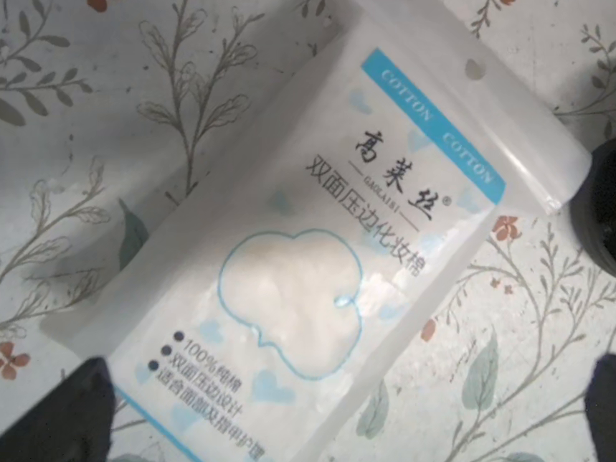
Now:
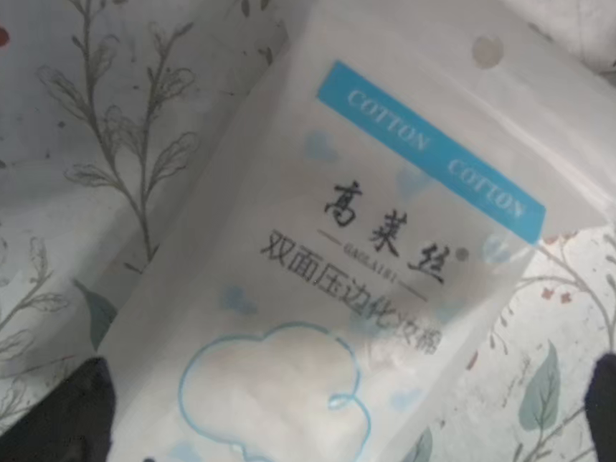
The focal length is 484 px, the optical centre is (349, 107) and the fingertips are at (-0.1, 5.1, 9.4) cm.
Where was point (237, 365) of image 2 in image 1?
[270, 257]
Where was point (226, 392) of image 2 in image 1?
[256, 279]
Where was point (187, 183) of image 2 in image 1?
[234, 133]
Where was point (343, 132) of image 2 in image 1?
[376, 95]
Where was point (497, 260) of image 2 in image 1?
[470, 211]
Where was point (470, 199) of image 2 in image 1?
[456, 162]
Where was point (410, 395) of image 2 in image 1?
[395, 310]
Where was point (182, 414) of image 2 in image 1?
[218, 292]
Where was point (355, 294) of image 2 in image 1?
[367, 216]
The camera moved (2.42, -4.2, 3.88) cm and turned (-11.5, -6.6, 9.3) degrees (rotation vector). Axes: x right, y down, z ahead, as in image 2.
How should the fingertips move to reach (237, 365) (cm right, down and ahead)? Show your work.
Match in image 1: (270, 257)
Lens distortion: small
Corrected for the turn = (270, 257) rotated by (11.5, 6.6, -9.3) degrees = (345, 161)
Disparity in y = 161 - 365 = -204 px
Pixels from centre = 161 - 107 = 54 px
Depth = (focal length · move down - pixels from centre · move ahead) / disparity = (484 · (-4.2) - 54 · 3.88) / (-204) = (-2032.8 - 209.52) / (-204) = -2242.32 / (-204) = 11.0 cm
Right of the camera ≈ -2.6 cm
Down from the camera ≈ 5.5 cm
From the fingertips = (right, down, depth) - fingertips = (-2.6, 5.5, 11.0) - (-0.1, 5.1, 9.4) = (-2.5, 0.4, 1.6) cm
Between the fingers? maybe
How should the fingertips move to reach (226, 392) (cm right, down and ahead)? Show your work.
Match in image 1: (256, 279)
Lens distortion: small
Corrected for the turn = (256, 279) rotated by (11.5, 6.6, -9.3) degrees = (335, 182)
Disparity in y = 182 - 392 = -210 px
Pixels from centre = 182 - 107 = 75 px
Depth = (focal length · move down - pixels from centre · move ahead) / disparity = (484 · (-4.2) - 75 · 3.88) / (-210) = (-2032.8 - 291) / (-210) = -2323.8 / (-210) = 11.1 cm
Right of the camera ≈ -2.8 cm
Down from the camera ≈ 6.2 cm
From the fingertips = (right, down, depth) - fingertips = (-2.8, 6.2, 11.1) - (-0.1, 5.1, 9.4) = (-2.7, 1.1, 1.7) cm
Between the fingers? maybe
